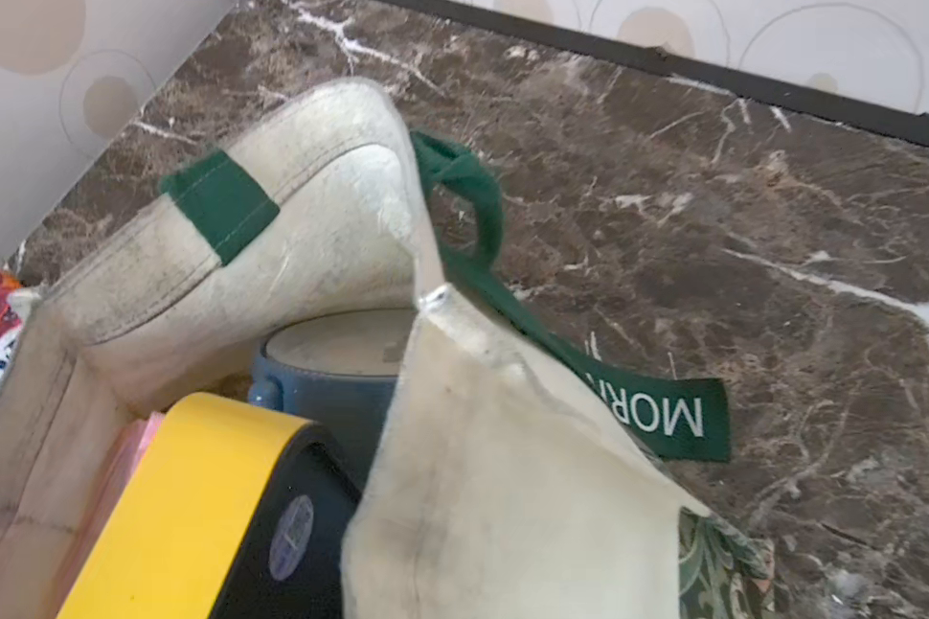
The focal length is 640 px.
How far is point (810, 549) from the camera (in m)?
0.290
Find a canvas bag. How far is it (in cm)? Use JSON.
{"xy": [186, 288], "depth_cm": 23.0}
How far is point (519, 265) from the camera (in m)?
0.403
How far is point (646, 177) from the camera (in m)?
0.403
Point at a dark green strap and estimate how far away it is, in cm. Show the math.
Location: (224, 200)
Edges: (192, 223), (250, 175)
Size in the image = √((250 - 192)² + (223 - 175)²) = 75 px
True size ≈ 2.7 cm
Depth = focal length · true size / size in the image = 640 · 2.7 / 75 = 23.0 cm
